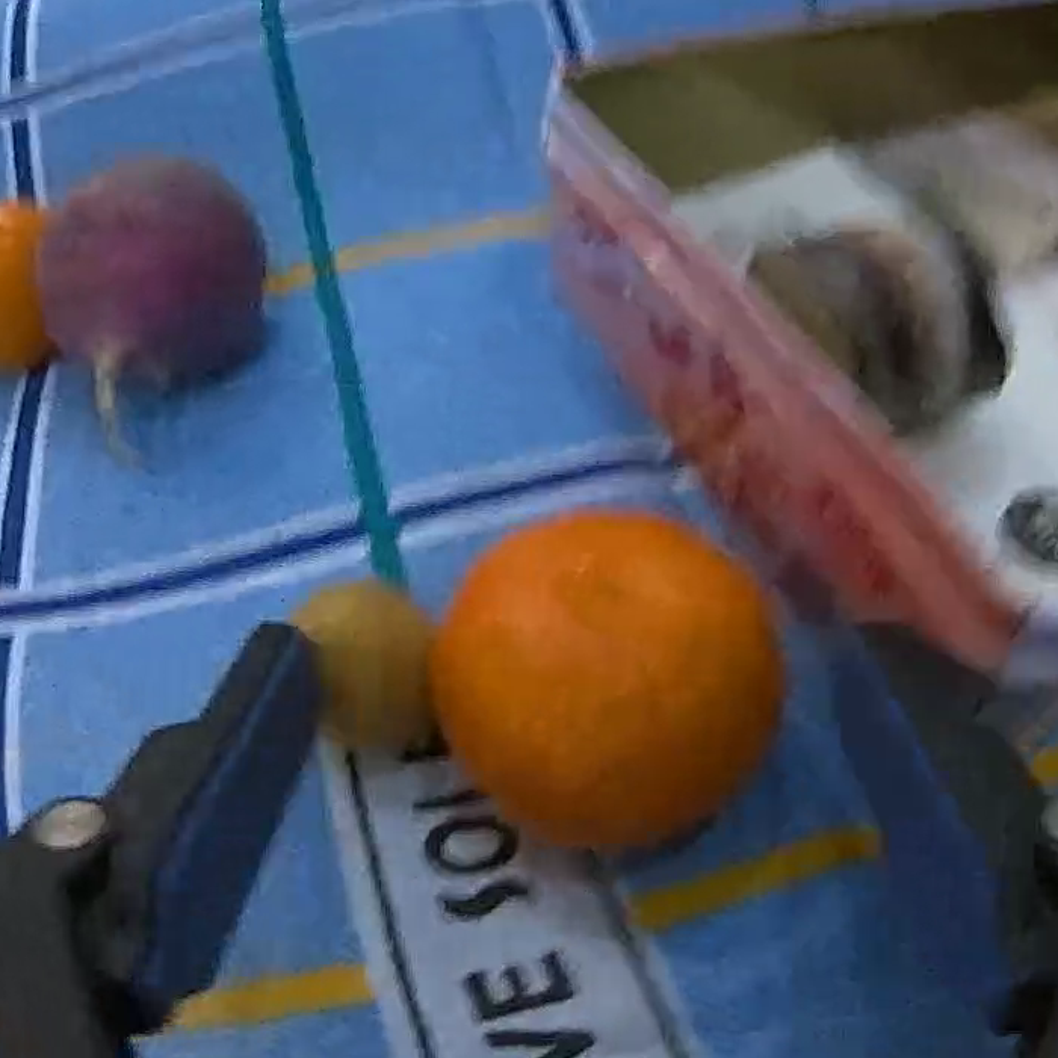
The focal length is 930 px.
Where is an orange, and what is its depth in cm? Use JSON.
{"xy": [608, 677], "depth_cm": 10.2}
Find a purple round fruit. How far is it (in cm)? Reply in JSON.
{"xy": [154, 269], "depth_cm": 16.6}
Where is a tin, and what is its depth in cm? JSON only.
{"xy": [751, 398], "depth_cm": 13.8}
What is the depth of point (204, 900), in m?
0.070
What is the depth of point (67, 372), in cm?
19.8
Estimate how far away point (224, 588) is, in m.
0.154
